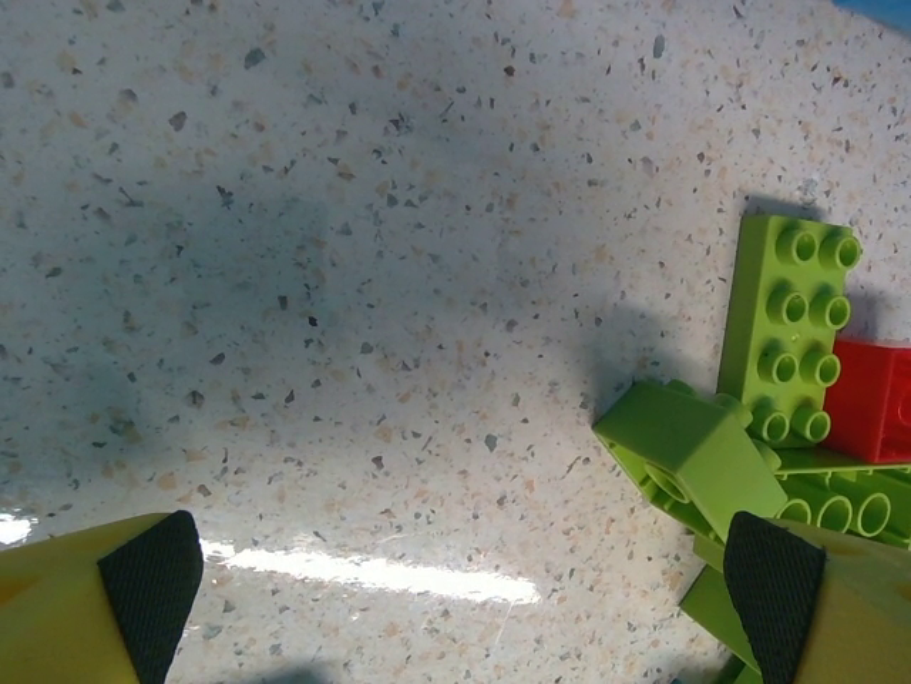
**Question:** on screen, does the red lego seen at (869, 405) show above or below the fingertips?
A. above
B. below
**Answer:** A

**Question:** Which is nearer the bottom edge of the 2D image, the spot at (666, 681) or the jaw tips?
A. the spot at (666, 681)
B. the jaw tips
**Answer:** A

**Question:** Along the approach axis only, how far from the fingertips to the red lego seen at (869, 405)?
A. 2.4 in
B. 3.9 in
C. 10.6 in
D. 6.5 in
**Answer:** A

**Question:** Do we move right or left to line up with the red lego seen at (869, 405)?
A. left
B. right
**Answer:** B

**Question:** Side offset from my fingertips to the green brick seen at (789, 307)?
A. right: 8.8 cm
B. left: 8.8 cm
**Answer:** A

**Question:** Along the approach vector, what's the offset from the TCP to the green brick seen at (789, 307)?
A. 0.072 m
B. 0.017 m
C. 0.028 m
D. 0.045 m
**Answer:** A

